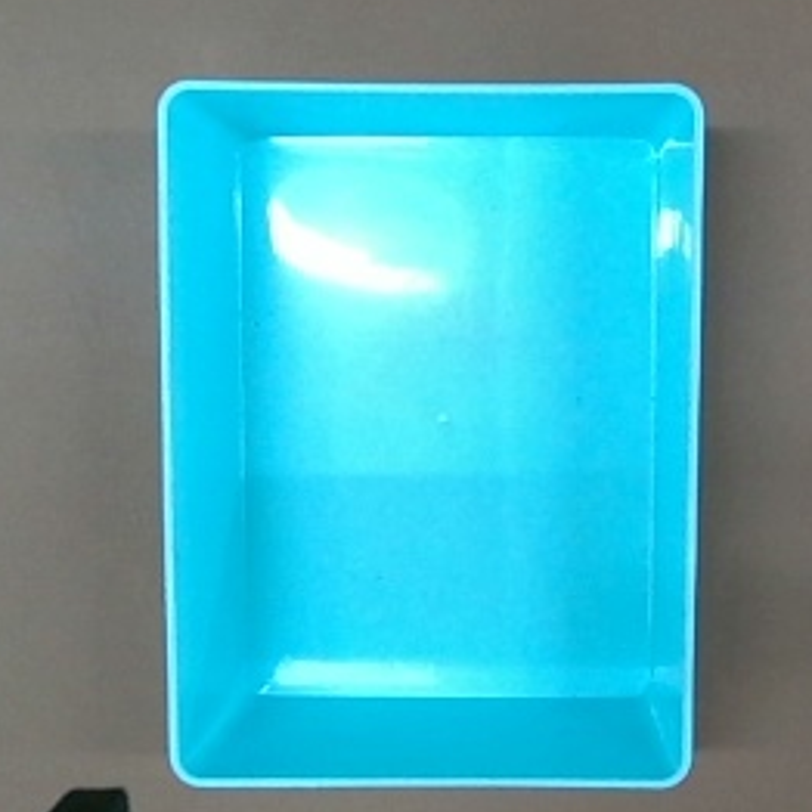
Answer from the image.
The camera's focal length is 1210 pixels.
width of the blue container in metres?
0.250 m

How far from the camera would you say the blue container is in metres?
0.635 m

